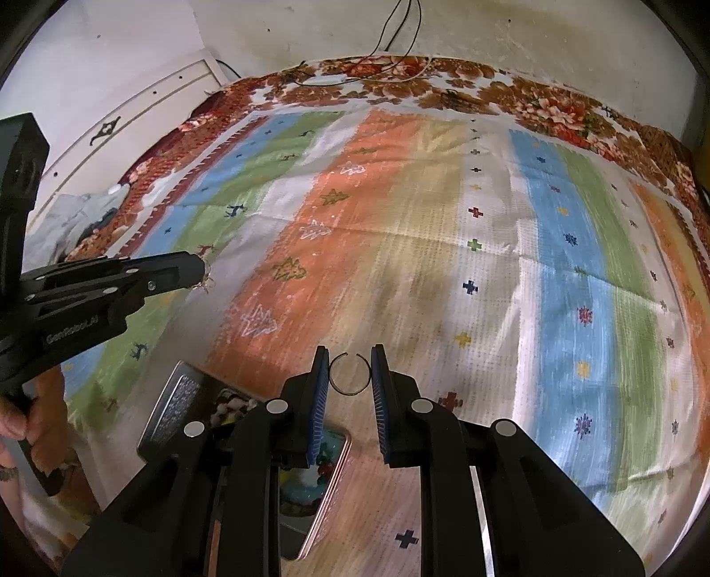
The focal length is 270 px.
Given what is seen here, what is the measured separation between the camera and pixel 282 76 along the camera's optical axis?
0.77 m

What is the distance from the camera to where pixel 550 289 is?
238mm

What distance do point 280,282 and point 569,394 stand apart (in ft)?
1.04

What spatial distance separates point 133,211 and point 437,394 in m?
0.69

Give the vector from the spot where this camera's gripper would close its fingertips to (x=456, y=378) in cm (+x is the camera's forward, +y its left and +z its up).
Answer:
(8.0, -8.5, -3.7)

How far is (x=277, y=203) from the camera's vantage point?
0.37 m

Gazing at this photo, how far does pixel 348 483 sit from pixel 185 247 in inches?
14.46

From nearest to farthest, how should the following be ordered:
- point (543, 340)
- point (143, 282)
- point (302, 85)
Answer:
point (143, 282), point (543, 340), point (302, 85)

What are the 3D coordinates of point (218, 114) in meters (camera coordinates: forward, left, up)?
(0.707, 0.463, 0.605)

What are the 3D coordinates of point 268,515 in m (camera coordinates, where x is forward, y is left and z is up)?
(0.042, 0.018, -0.048)

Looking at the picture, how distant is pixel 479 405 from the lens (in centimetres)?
18.9

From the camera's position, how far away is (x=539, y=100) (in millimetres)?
502

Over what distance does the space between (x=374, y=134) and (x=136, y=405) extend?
0.56 metres

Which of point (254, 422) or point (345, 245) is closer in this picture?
point (254, 422)

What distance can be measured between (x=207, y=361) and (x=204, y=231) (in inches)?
8.40

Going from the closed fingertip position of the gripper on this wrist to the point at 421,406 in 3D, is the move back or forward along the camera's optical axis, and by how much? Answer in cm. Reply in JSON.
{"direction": "back", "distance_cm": 5.2}

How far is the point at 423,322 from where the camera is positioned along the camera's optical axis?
0.797 feet

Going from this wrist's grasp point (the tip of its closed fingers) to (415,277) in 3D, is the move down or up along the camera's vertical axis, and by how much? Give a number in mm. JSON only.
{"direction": "up", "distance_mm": 50}

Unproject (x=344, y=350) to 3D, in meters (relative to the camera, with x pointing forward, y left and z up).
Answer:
(0.237, 0.009, -0.053)

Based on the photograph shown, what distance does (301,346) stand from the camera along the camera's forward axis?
242mm

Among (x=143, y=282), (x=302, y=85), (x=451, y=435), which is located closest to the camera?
(x=451, y=435)

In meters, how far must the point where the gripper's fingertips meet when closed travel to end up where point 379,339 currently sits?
0.11

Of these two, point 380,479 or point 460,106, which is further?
point 460,106

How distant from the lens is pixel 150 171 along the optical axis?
548 mm

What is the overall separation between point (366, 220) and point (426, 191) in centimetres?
9.8

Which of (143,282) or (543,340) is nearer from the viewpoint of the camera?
(143,282)

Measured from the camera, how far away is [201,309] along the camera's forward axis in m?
0.27
